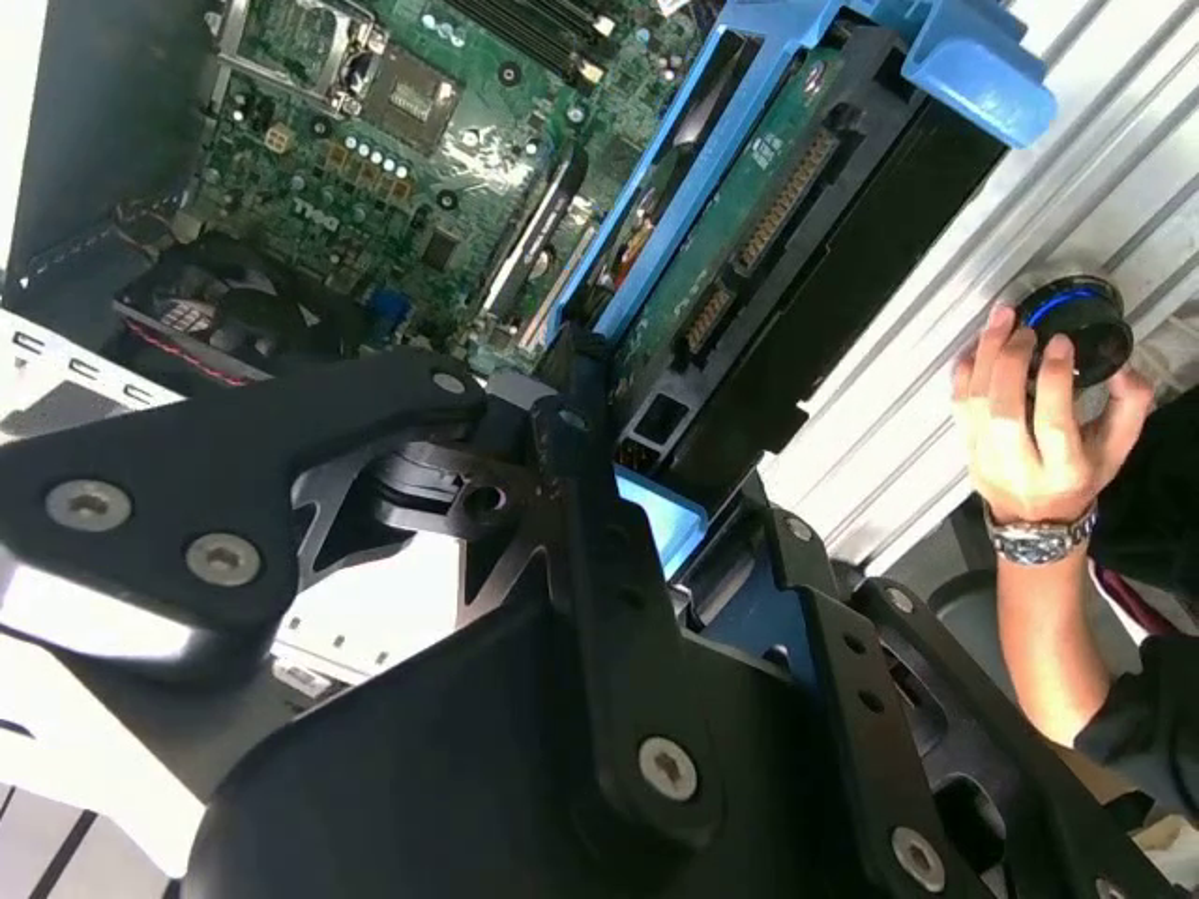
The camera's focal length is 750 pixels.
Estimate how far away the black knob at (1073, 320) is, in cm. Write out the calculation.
Real size: about 6.5 cm
Endpoints: (1063, 278), (1089, 387)
Size in pixels = sqrt((1089 - 1063)^2 + (387 - 278)^2) = 112 px
Distance from the camera = focal length * real size / size in pixels = 750 * 6.5 / 112 = 43.5 cm
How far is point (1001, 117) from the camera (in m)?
0.096
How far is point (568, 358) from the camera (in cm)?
14.7
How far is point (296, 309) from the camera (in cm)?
36.7
